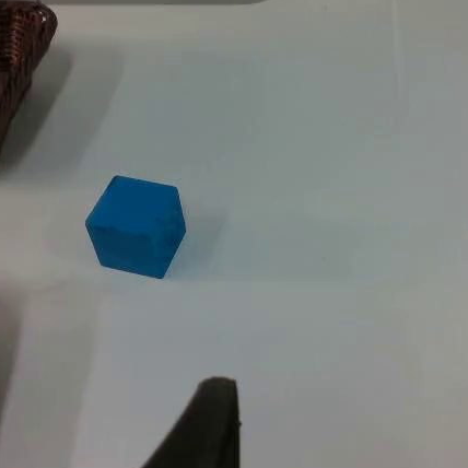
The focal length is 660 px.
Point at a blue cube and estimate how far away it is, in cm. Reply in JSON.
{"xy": [136, 225], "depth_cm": 45.0}
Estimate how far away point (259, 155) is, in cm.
56.1
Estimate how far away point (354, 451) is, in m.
0.393
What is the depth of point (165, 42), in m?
0.674
